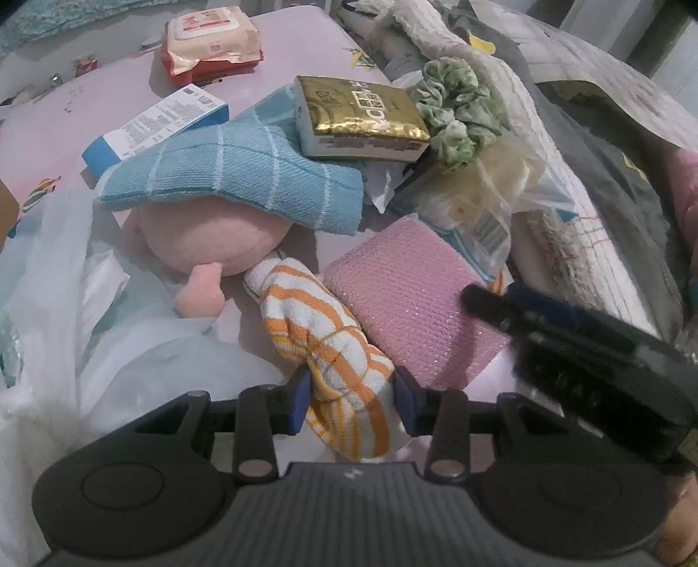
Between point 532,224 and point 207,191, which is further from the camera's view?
point 532,224

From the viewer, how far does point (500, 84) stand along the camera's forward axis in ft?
0.75

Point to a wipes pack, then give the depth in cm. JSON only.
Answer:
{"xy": [209, 39], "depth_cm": 24.5}

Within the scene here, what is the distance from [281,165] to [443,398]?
0.399 feet

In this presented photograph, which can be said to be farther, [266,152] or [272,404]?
[266,152]

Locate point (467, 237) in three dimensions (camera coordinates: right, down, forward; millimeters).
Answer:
(73, -35, 197)

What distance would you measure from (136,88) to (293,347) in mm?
379

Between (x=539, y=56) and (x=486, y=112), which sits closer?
(x=486, y=112)

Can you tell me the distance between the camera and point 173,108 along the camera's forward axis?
0.23 meters

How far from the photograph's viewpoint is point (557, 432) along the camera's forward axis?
0.07 meters

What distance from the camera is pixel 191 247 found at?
141 millimetres

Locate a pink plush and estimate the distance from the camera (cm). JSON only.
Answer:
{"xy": [209, 240], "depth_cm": 14.2}

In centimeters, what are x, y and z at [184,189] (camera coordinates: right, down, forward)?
(-7.2, -4.4, 12.0)

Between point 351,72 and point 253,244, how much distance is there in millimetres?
279

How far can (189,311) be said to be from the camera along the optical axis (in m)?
0.14

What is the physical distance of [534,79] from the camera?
0.29 m

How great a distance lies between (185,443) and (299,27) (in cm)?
51.3

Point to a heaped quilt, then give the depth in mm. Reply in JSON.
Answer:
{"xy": [588, 244], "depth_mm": 201}

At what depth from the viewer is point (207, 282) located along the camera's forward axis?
0.479 ft

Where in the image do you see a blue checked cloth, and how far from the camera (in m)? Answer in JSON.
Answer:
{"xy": [244, 174], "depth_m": 0.133}

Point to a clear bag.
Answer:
(488, 204)

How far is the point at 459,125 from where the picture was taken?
0.17 metres

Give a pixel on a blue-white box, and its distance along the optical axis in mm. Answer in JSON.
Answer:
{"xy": [161, 122], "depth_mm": 217}
